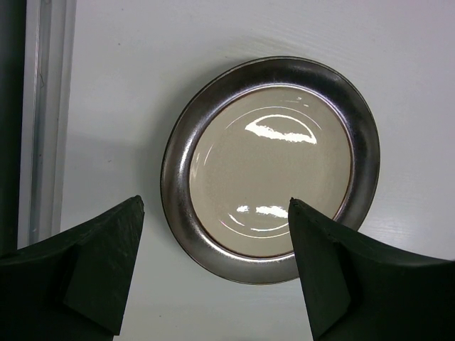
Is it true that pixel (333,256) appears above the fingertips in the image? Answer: No.
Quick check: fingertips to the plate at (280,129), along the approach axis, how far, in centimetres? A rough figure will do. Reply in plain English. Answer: In the pointing direction, the distance still to close between the jaws and the plate at (280,129) is 13 cm.
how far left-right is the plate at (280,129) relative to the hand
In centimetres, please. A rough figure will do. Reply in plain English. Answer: The side offset from the fingertips to the plate at (280,129) works out to 6 cm to the right.
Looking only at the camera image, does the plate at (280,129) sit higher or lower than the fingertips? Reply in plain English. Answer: The plate at (280,129) is higher in the camera image.
